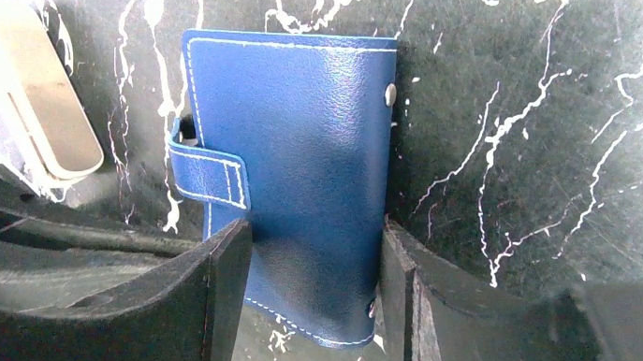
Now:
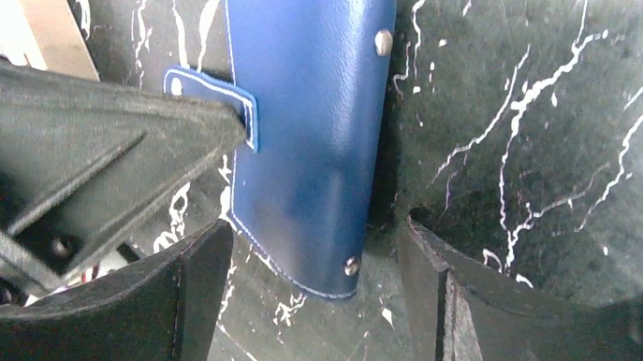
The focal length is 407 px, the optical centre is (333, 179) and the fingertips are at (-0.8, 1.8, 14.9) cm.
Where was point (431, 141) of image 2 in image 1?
[411, 174]
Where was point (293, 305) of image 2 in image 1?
[286, 332]
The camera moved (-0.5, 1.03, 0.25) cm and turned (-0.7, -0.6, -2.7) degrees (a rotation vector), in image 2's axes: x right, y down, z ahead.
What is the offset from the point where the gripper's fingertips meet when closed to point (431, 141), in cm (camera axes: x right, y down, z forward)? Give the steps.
Match in image 1: (411, 174)
Lens distortion: small
With the camera's turn undone = (411, 174) rotated by (0.7, 0.6, 2.7) degrees = (416, 173)
Parallax in y = 173 - 141 = 32 px
Pixels from centre = 173 - 179 = -6 px
Depth = (focal length * move down - pixels from centre * move ahead) / parallax = (407 * 1.03 - (-6) * 0.25) / 32 = (419.21 - (-1.5)) / 32 = 420.71 / 32 = 13.1 cm
Right of the camera = (x - centre x) * depth / focal length = (431 - 333) * 13.1 / 407 = 3.2 cm
Down from the camera = (y - centre y) * depth / focal length = (141 - 179) * 13.1 / 407 = -1.2 cm
From the fingertips = (right, down, depth) - fingertips = (3.2, -1.2, 13.1) - (-0.8, 1.8, 14.9) = (4.0, -3.0, -1.8) cm
Is that point where the fingertips would close? no
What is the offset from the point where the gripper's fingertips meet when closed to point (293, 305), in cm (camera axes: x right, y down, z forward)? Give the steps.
Match in image 1: (286, 332)
Lens distortion: small
With the camera's turn undone = (286, 332) rotated by (0.7, 0.6, 2.7) degrees = (284, 324)
Parallax in y = 324 - 305 = 19 px
Pixels from centre = 324 - 179 = 145 px
Depth = (focal length * move down - pixels from centre * move ahead) / parallax = (407 * 1.03 - 145 * 0.25) / 19 = (419.21 - 36.25) / 19 = 382.96 / 19 = 20.2 cm
Right of the camera = (x - centre x) * depth / focal length = (293 - 333) * 20.2 / 407 = -2.0 cm
Down from the camera = (y - centre y) * depth / focal length = (305 - 179) * 20.2 / 407 = 6.3 cm
From the fingertips = (right, down, depth) - fingertips = (-2.0, 6.3, 20.2) - (-0.8, 1.8, 14.9) = (-1.2, 4.5, 5.3) cm
Is that point where the fingertips would close? no
